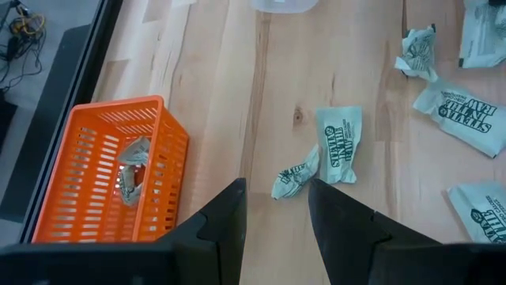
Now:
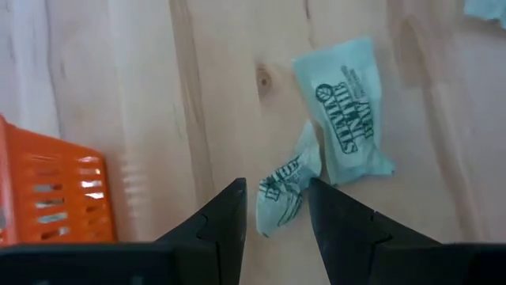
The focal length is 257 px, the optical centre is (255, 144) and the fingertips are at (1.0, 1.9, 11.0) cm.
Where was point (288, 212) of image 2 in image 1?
[291, 192]
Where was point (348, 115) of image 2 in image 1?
[339, 145]
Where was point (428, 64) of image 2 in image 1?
[392, 130]
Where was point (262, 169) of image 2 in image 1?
[283, 165]
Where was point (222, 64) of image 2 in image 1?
[276, 102]
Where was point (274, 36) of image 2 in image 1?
[311, 94]
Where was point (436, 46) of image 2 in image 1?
[398, 121]
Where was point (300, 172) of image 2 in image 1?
[304, 172]
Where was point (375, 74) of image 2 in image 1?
[359, 127]
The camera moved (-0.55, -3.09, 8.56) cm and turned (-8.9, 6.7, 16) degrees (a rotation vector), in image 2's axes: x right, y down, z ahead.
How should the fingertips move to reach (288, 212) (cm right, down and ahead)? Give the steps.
In image 1: (291, 192)
Lens distortion: small
With the camera's turn undone = (291, 192) rotated by (8.9, -6.7, -16) degrees = (267, 144)
Parallax in y = 144 - 212 = -68 px
Pixels from centre = 144 - 144 = 0 px
Depth = (focal length * move down - pixels from centre * move ahead) / parallax = (257 * (-3.09) - 0 * 8.56) / (-68) = (-794.13 - 0) / (-68) = -794.13 / (-68) = 11.7 cm
Right of the camera = (x - centre x) * depth / focal length = (288 - 255) * 11.7 / 257 = 1.5 cm
Down from the camera = (y - centre y) * depth / focal length = (212 - 144) * 11.7 / 257 = 3.1 cm
From the fingertips = (right, down, depth) - fingertips = (1.5, 3.1, 11.7) - (1.0, 1.9, 11.0) = (0.5, 1.2, 0.7) cm
Between the fingers? maybe
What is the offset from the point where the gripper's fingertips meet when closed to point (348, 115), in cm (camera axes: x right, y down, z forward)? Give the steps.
In image 1: (339, 145)
Lens distortion: small
With the camera's turn undone = (339, 145) rotated by (8.9, -6.7, -16) degrees = (300, 87)
Parallax in x = 300 - 348 = -48 px
Pixels from centre = 300 - 255 = 45 px
Depth = (focal length * move right - pixels from centre * move ahead) / parallax = (257 * (-0.55) - 45 * 8.56) / (-48) = (-141.35 - 385.2) / (-48) = -526.55 / (-48) = 11.0 cm
Right of the camera = (x - centre x) * depth / focal length = (348 - 255) * 11.0 / 257 = 4.0 cm
Down from the camera = (y - centre y) * depth / focal length = (115 - 144) * 11.0 / 257 = -1.2 cm
From the fingertips = (right, down, depth) - fingertips = (4.0, -1.2, 11.0) - (1.0, 1.9, 11.0) = (3.0, -3.1, 0.0) cm
Between the fingers? no
